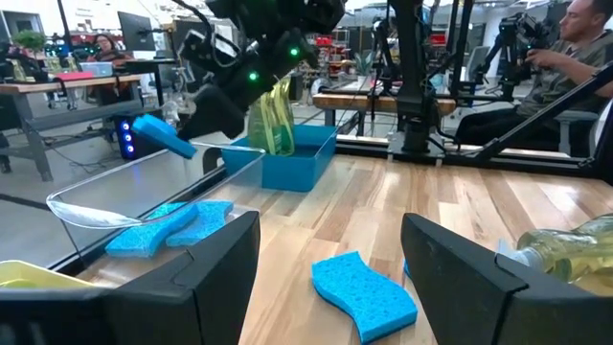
Q: Who's closer to the camera, pixel <91, 48> or pixel <17, 178>? Reply in plain English.
A: It's pixel <17, 178>.
Q: What depth does the camera see pixel <51, 30> at in metres? Reply in plain English.
A: Pixel <51, 30> sits about 3.43 m away.
Q: is pixel <151, 47> closer than 7 m to the camera
Reply YES or NO.
A: YES
Q: Tell me the distance between pixel <91, 48> and pixel <151, 47>. [metres] Reply in plain English.
A: Looks like 0.77 m.
